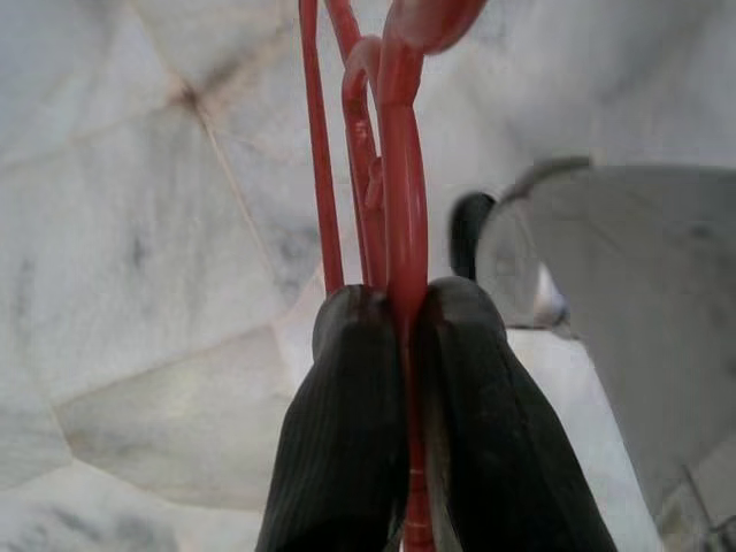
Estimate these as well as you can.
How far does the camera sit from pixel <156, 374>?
29.2 inches
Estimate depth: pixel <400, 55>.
3.0 inches
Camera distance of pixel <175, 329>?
28.4 inches
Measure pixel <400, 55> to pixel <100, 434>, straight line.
35.2 inches
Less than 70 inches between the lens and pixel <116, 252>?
yes
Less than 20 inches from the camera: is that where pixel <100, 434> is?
no
